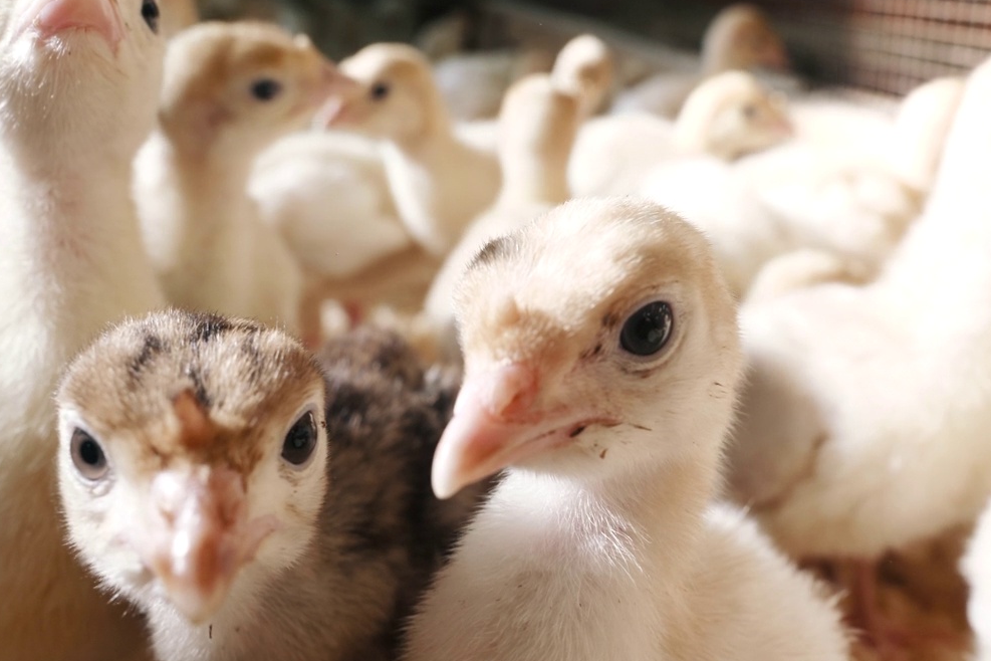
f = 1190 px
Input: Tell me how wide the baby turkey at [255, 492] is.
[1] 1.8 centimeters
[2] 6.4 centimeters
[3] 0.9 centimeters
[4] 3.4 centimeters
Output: [2]
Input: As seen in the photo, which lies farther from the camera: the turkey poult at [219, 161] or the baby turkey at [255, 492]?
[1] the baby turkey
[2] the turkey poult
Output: [2]
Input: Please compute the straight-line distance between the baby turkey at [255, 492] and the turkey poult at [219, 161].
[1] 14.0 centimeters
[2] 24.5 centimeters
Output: [1]
